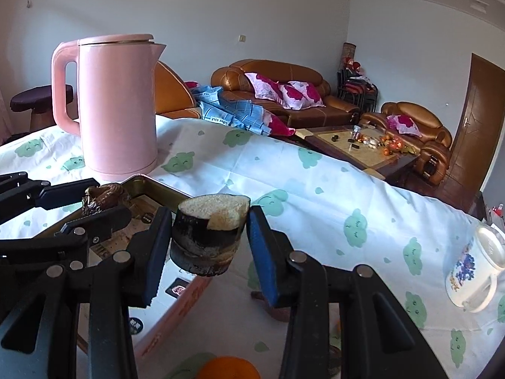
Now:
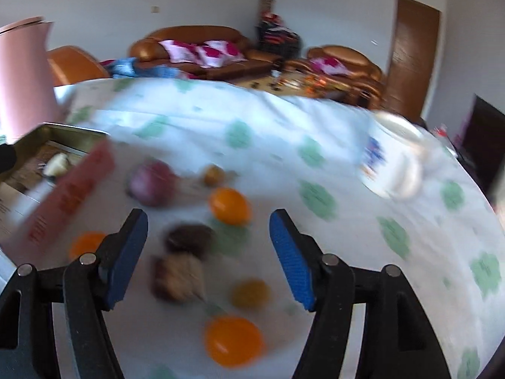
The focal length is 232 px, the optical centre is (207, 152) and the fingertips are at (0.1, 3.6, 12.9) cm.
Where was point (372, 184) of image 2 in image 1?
[453, 294]
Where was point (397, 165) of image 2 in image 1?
[480, 284]
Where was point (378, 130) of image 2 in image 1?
[477, 249]
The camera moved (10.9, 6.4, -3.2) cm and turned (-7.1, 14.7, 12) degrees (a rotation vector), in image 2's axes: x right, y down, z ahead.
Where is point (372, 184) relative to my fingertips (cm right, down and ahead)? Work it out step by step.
Match in image 1: (453, 294)
Lens distortion: too large to triangulate
Estimated depth ≈ 26.4 cm
Right of the camera ≈ 23.3 cm
Down from the camera ≈ 4.5 cm
Offset = (right, down, depth) - fingertips = (23.3, 4.5, 26.4) - (0.1, 3.6, 12.9) = (23.2, 0.9, 13.5) cm
Between the fingers? no
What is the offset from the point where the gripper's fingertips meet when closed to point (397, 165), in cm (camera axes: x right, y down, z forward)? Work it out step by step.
Match in image 1: (480, 284)
Lens distortion: too large to triangulate
Estimated depth ≈ 22.3 cm
Right of the camera ≈ 24.4 cm
Down from the camera ≈ 1.7 cm
Offset = (right, down, depth) - fingertips = (24.4, 1.7, 22.3) - (0.1, 3.6, 12.9) = (24.3, -1.9, 9.4) cm
Between the fingers? no
